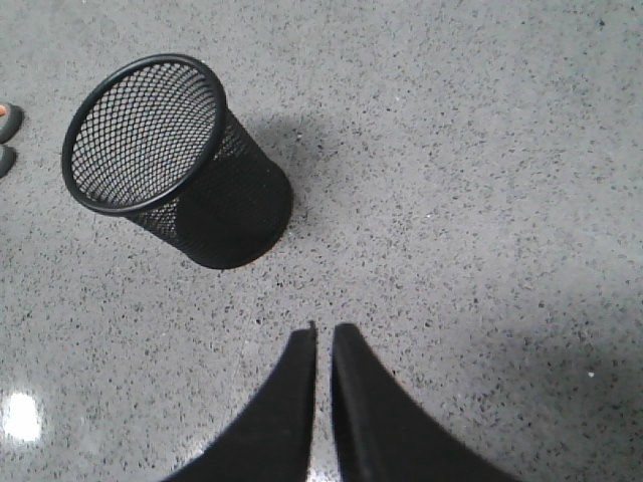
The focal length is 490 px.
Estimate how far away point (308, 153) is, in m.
0.32
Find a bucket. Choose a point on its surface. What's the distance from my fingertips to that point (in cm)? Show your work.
Where the fingertips would meet: pixel (328, 364), depth ≈ 11.7 cm
Bucket: pixel (172, 166), depth ≈ 31.3 cm
Forward = object depth - fingertip depth = 31.3 - 11.7 = 19.6 cm
Right of the fingertips ≈ -9.8 cm
Down from the fingertips ≈ -7.3 cm
Distance = √(forward² + right² + down²) = √(19.6² + (-9.8)² + (-7.3)²) = 23.1 cm
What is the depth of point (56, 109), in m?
0.41
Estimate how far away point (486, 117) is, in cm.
29.2
